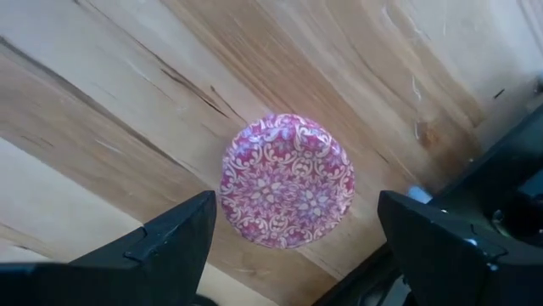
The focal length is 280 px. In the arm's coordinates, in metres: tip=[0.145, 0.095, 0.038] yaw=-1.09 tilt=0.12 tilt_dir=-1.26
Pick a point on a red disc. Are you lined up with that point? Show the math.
Red disc: at (287, 180)
Going straight down, the gripper lands at: (295, 179)
Offset right in the picture ≈ -0.004 m
Offset up in the picture ≈ 0.000 m
Picture right, in the arm's axes = (cos(yaw), sin(yaw)) = (cos(-1.09), sin(-1.09)) = (0.462, -0.887)
Picture up, in the arm's axes = (-sin(yaw), cos(yaw)) = (0.887, 0.462)
Move = offset right * picture right + offset up * picture up = -0.004 * (0.462, -0.887) + 0.000 * (0.887, 0.462) = (-0.002, 0.004) m
Target = tip + move = (0.145, 0.095) + (-0.002, 0.004) = (0.143, 0.099) m
Distance to move = sqrt((-0.002)^2 + 0.004^2) = 0.004 m
Lined up (within 0.02 m)? 0.004 < 0.02, so yes
